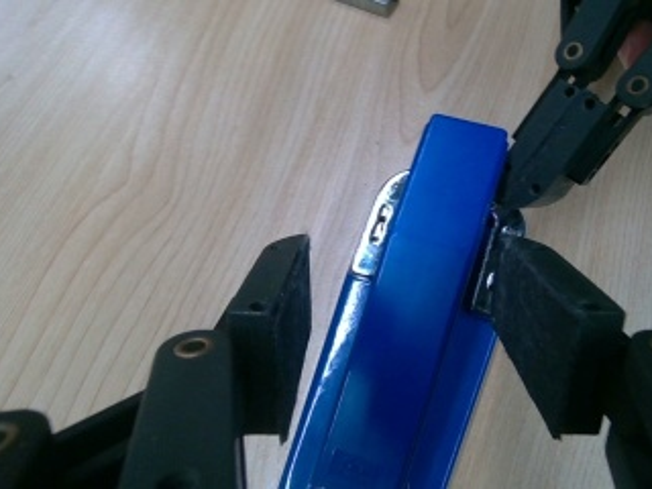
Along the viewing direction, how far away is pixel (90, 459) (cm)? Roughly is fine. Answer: About 6 centimetres.
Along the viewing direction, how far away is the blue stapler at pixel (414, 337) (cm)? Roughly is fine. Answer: About 11 centimetres.
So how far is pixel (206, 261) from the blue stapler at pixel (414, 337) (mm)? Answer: About 104 millimetres.
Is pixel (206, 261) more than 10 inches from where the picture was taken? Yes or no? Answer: No.
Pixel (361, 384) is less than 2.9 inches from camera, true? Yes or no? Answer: No.
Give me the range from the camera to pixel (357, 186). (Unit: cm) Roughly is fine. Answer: About 18 centimetres.
